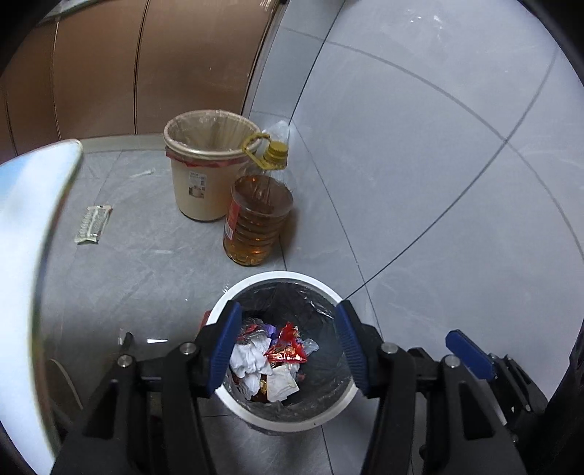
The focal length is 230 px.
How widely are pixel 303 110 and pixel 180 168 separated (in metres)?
0.39

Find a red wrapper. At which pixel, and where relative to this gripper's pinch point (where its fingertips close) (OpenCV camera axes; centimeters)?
(287, 349), offset (-0.3, 15.5, 24.9)

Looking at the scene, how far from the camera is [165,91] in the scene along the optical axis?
0.59 m

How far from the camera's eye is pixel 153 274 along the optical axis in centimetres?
52.7

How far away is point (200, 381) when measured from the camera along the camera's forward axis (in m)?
0.07

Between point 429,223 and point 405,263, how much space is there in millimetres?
65

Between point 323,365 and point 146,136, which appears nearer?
point 323,365

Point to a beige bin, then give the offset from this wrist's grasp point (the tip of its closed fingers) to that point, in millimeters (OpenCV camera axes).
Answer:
(197, 190), offset (-245, -183, 423)

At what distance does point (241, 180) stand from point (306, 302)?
0.32 m

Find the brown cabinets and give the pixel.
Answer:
(146, 66)

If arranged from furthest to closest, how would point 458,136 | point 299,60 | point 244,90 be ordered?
1. point 244,90
2. point 299,60
3. point 458,136

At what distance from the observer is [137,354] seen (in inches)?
15.66

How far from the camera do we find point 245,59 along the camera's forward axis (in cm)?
57.8

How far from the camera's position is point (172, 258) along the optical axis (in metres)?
0.57

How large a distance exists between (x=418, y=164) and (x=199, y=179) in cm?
48.8

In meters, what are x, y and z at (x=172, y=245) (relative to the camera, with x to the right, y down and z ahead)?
(-0.342, -0.001, 0.596)

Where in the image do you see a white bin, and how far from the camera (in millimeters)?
(234,292), 311 millimeters

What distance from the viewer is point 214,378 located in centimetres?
7.1

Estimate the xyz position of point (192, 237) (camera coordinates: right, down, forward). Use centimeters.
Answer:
(-29.1, -2.4, 63.5)

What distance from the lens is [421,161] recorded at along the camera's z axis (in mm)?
242

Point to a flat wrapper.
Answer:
[93, 224]

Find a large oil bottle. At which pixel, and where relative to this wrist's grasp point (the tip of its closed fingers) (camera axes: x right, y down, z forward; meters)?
(257, 219), offset (-0.070, -0.093, 0.369)

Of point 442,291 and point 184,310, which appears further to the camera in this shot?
point 184,310
